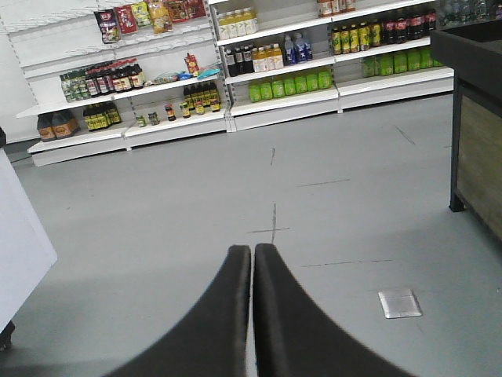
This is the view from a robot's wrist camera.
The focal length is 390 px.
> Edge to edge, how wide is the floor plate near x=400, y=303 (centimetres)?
Approximately 11.7 centimetres.
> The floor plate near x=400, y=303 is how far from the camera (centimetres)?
Depth: 129.3 centimetres.
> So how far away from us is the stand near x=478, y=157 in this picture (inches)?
54.0 inches or so.
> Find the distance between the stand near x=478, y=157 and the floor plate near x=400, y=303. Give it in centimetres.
About 58.1 centimetres apart.
